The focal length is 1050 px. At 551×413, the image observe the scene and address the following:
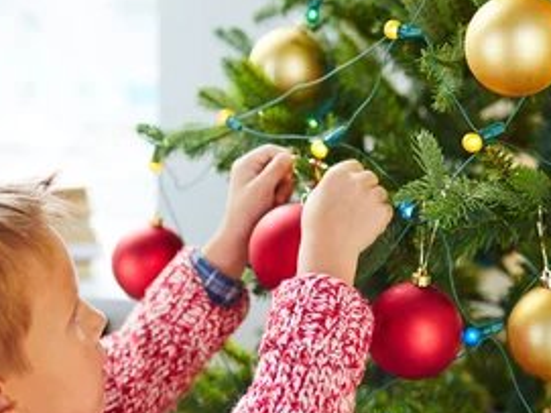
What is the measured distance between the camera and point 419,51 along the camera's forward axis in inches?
42.6

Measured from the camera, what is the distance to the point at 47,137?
211cm

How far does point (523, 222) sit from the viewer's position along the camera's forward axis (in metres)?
0.98

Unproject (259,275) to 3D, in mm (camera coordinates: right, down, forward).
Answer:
(-15, 62, 942)

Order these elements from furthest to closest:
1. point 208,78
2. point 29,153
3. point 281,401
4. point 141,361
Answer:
point 29,153 → point 208,78 → point 141,361 → point 281,401

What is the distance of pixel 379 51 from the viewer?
1217mm

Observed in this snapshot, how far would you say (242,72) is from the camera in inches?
44.9

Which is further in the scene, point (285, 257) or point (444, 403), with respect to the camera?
point (444, 403)

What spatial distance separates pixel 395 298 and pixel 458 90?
0.27 metres

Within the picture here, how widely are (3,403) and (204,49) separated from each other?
3.29ft

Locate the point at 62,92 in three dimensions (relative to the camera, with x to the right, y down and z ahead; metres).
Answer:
(-0.42, -0.23, 2.09)

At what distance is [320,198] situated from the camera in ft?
2.89

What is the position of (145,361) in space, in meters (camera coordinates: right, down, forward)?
(-0.13, 0.16, 1.06)

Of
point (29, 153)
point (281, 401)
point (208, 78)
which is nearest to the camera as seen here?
point (281, 401)

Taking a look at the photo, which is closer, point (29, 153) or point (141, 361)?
point (141, 361)

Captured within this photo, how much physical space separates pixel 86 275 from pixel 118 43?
539 mm

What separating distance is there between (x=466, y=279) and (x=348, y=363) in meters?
0.68

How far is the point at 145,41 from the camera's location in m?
2.05

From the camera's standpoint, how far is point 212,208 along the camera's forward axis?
1.77 metres

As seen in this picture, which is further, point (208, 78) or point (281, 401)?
point (208, 78)

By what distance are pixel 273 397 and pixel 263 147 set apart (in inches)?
11.6

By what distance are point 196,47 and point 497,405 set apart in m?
0.76

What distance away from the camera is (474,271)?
1.51 metres
